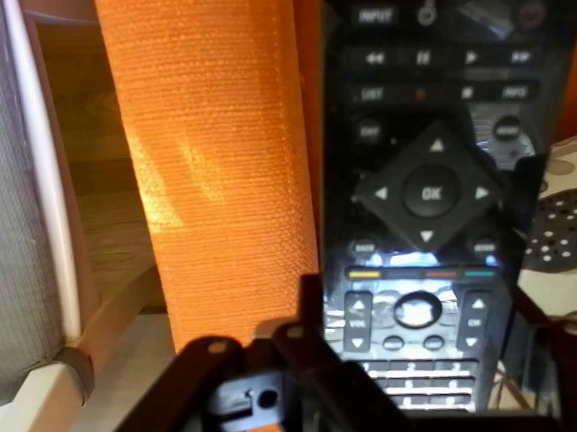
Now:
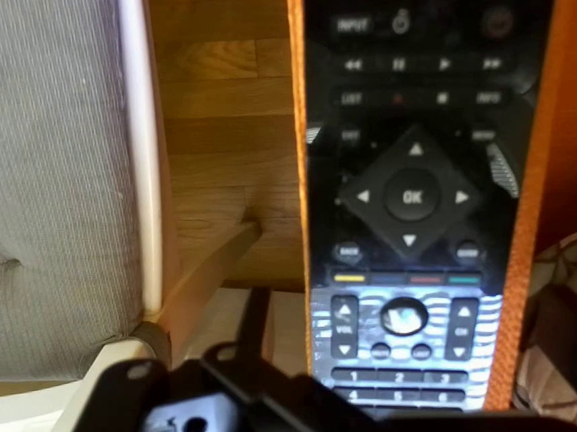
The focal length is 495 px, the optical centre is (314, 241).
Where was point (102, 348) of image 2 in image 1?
[29, 374]
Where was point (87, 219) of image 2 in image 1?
[5, 264]
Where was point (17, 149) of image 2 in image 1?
out of view
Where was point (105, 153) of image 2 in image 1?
[17, 208]
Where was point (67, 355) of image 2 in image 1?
out of view
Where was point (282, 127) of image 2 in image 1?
hidden
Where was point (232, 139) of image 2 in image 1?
hidden
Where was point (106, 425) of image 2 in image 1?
on the gripper
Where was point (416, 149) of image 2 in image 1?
moved
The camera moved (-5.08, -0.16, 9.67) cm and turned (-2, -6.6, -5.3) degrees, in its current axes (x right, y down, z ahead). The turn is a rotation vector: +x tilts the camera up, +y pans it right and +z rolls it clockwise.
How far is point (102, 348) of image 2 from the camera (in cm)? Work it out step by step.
In image 1: (29, 374)
Lens distortion: small
Corrected for the turn = (29, 374) rotated by (2, 6.6, 5.3) degrees = (93, 326)
Shift in y = 326 - 348 = -22 px
Pixels from centre = 326 - 241 = 85 px
Depth = (focal length · move down - pixels from centre · move ahead) / shift = (495 · (-0.16) - 85 · 9.67) / (-22) = (-79.2 - 821.95) / (-22) = -901.15 / (-22) = 41.0 cm
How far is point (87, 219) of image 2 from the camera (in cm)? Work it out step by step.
In image 1: (5, 264)
Lens distortion: small
Corrected for the turn = (5, 264) rotated by (2, 6.6, 5.3) degrees = (79, 221)
Shift in x = 79 - 87 = -8 px, too small to triangulate
Depth ≈ 37.2 cm
